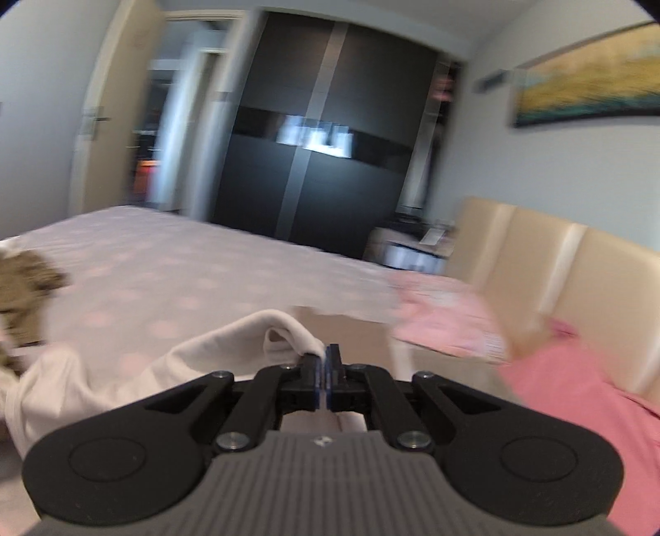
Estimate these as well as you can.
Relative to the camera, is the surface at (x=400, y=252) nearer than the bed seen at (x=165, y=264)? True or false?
false
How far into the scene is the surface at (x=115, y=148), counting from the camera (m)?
about 1.97m
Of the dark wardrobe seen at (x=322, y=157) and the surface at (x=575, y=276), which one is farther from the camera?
the dark wardrobe seen at (x=322, y=157)
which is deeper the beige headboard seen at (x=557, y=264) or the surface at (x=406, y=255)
the surface at (x=406, y=255)
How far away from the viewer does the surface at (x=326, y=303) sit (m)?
about 1.02m
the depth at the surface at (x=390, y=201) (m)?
about 2.43m
